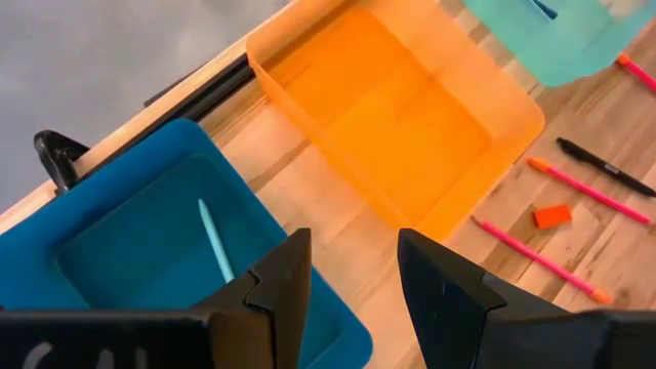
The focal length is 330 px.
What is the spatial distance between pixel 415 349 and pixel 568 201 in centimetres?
25.4

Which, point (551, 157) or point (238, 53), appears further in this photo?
point (551, 157)

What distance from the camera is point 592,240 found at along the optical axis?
389 millimetres

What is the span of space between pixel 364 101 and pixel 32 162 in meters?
1.268

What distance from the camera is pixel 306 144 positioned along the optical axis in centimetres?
35.8

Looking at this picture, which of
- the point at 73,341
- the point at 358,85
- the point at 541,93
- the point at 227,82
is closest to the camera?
the point at 73,341

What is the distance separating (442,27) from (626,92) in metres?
0.291

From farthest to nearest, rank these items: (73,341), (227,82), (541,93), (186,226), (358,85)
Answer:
(541,93) → (358,85) → (227,82) → (186,226) → (73,341)

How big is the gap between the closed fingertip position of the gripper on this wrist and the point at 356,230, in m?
0.243

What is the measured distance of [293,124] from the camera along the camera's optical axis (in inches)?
14.18

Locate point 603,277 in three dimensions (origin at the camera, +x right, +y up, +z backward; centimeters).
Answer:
(31.8, -10.4, -38.2)

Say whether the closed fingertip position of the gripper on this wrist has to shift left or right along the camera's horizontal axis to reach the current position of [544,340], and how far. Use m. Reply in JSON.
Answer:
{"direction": "right", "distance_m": 0.020}

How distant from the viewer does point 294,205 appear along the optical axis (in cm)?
34.6

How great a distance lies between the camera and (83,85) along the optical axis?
1.166m

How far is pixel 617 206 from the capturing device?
1.308ft

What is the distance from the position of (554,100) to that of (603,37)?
0.430 feet

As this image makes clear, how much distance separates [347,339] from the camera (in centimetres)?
31.5

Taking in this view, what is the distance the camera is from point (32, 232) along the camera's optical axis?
0.259m

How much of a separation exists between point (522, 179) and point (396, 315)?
0.715ft

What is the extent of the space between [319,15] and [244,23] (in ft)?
3.503

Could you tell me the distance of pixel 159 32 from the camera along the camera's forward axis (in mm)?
1234

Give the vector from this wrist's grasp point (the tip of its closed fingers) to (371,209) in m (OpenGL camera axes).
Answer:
(0.034, -0.004, -0.247)

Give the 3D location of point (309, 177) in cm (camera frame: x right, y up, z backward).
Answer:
(-2.3, 1.0, -35.3)

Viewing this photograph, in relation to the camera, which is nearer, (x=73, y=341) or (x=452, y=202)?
(x=73, y=341)

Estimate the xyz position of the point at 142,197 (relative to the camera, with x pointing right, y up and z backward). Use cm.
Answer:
(-18.3, -0.9, -32.3)

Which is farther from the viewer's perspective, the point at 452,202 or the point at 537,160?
the point at 537,160

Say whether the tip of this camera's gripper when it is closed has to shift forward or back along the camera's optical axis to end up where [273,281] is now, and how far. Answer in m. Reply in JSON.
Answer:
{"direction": "back", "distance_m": 0.041}
